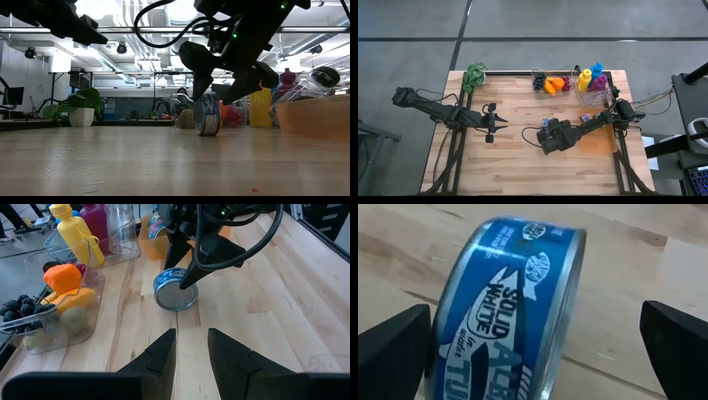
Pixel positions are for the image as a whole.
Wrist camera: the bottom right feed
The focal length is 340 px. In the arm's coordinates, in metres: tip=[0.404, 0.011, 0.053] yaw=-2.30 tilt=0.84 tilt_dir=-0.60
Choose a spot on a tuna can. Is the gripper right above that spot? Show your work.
Tuna can: at (504, 338)
Spot straight below the gripper: (544, 320)
Offset right in the image ≈ -0.011 m
Offset up in the image ≈ -0.011 m
Image right, in the arm's axes = (cos(yaw), sin(yaw)) = (cos(-2.30), sin(-2.30)) = (-0.666, -0.746)
Image up, in the arm's axes = (-sin(yaw), cos(yaw)) = (0.746, -0.666)
Move = offset right * image right + offset up * image up = -0.011 * (-0.666, -0.746) + (-0.011) * (0.746, -0.666) = (-0.001, 0.016) m
New position = tip + move = (0.404, 0.011) + (-0.001, 0.016) = (0.403, 0.027) m
Length of the move = sqrt((-0.001)^2 + 0.016^2) = 0.016 m
Lined up (within 0.02 m)? 0.016 < 0.02, so yes
